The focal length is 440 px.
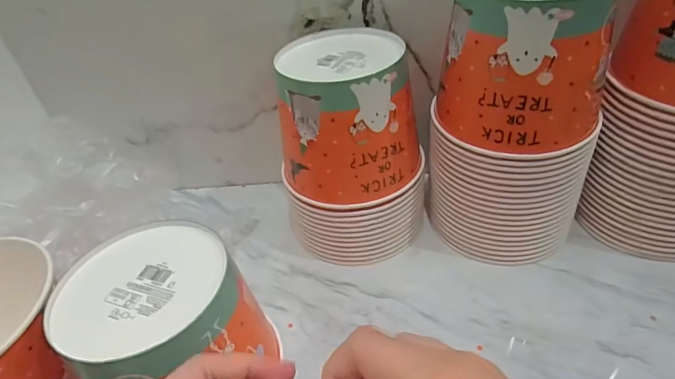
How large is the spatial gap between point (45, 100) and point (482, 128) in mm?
528

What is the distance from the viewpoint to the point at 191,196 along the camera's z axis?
633mm

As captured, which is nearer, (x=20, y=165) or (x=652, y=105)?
(x=652, y=105)

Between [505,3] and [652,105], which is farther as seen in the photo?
[652,105]

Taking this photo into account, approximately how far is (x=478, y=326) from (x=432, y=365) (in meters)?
0.273

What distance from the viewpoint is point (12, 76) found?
0.526 metres

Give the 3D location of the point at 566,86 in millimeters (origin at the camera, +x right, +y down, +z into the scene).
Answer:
(190, -86, 365)

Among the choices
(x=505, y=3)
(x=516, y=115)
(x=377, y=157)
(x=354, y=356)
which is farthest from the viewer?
(x=377, y=157)

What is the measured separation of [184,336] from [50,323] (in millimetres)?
102

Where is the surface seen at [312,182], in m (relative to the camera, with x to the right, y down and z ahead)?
(-0.026, -0.007, 0.460)

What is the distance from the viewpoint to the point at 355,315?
0.459 m

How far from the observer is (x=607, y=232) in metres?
0.483

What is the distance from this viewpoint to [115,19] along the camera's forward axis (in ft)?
2.190

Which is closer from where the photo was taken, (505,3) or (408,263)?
(505,3)

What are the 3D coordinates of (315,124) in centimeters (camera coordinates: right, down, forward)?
(-2.1, -6.1, 41.7)

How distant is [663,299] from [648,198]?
9.8 cm

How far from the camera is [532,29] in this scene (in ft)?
1.117

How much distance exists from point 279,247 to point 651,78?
420 mm

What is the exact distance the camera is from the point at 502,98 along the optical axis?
1.244ft

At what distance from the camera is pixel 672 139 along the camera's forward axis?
0.396 m

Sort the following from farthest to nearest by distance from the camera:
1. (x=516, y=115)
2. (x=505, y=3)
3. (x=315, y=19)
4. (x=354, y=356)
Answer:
(x=315, y=19) > (x=516, y=115) > (x=505, y=3) > (x=354, y=356)

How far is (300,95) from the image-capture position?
408 millimetres

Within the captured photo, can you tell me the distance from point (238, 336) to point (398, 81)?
0.263 meters
